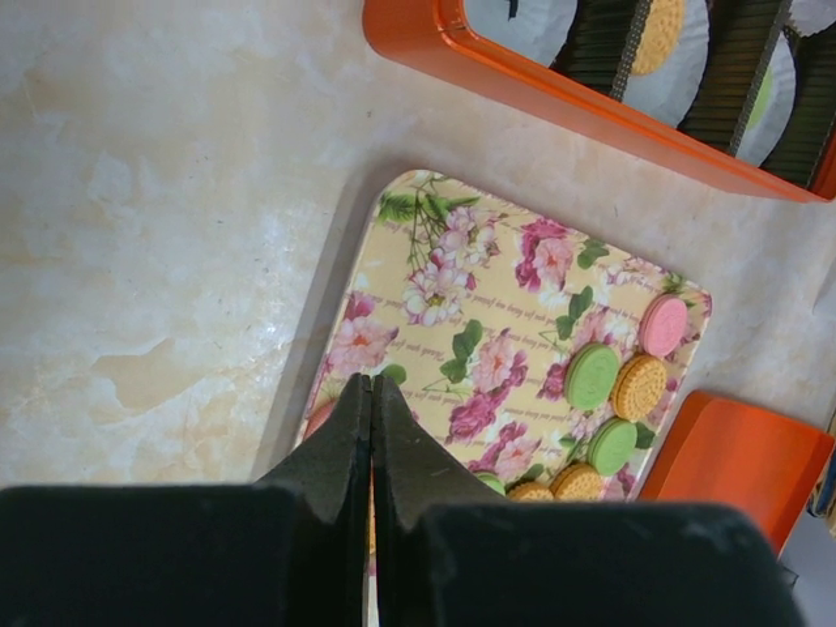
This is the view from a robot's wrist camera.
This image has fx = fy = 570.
- Scanning the camera image from right to left, does the orange cookie seen at (642, 379) show up earlier than the gripper?
A) no B) yes
- B
- Suppose the green cookie seen at (596, 365) were carried across to the other side of the gripper. Would the gripper then be to the right of it, as the camera sees it?
A) yes B) no
- A
- If the gripper's shell got scuffed by the pink cookie seen at (665, 319), which side, left or right in the camera's view, would the scuff least likely be on?
A) right B) left
- B
- If this photo were mirrored side-to-side, on which side of centre would the orange cookie seen at (642, 379) be: right or left?
A) left B) right
- A
